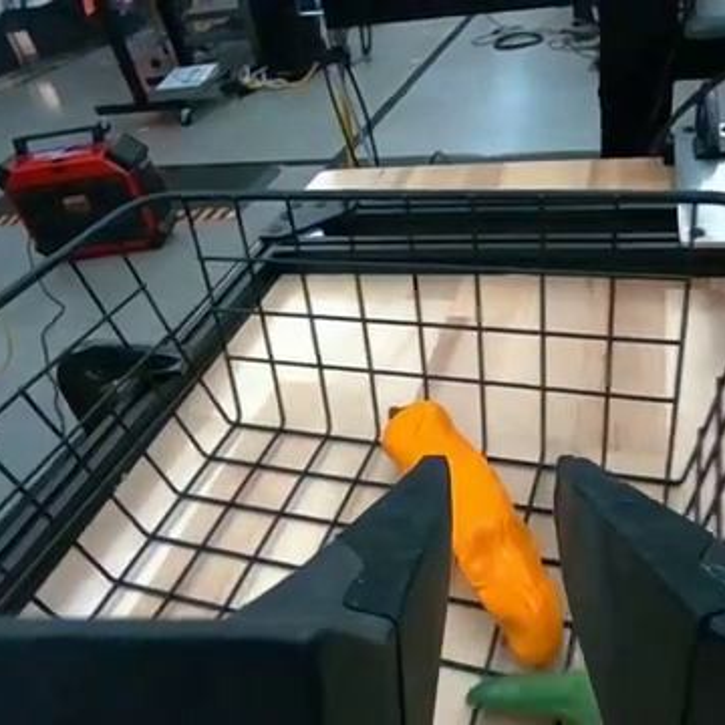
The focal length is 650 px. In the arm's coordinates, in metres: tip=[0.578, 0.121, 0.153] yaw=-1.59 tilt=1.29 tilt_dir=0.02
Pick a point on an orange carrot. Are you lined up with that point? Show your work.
Orange carrot: at (480, 534)
Where the gripper would land if it went straight down: below the picture
Offset right in the picture: about -0.014 m
Offset up in the picture: about 0.085 m
Picture right, in the arm's axes = (cos(yaw), sin(yaw)) = (cos(-1.59), sin(-1.59)) = (-0.019, -1.000)
Picture up, in the arm's axes = (-sin(yaw), cos(yaw)) = (1.000, -0.019)
Move = offset right * picture right + offset up * picture up = -0.014 * (-0.019, -1.000) + 0.085 * (1.000, -0.019) = (0.085, 0.012) m
New position = tip + move = (0.578, 0.121) + (0.085, 0.012) = (0.663, 0.133) m
Length of the move = sqrt(0.085^2 + 0.012^2) = 0.086 m
Lined up (within 0.02 m)? 0.086 >= 0.02, so no
